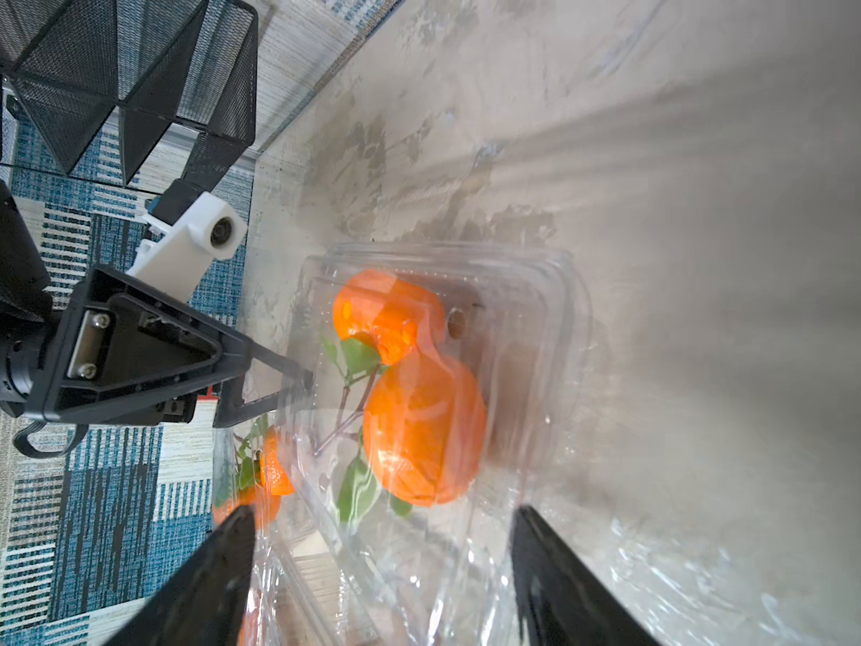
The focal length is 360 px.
In this image, how far are the gripper's fingertips from the box near 532,346 (mm)? Return JSON. -> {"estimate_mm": 109}
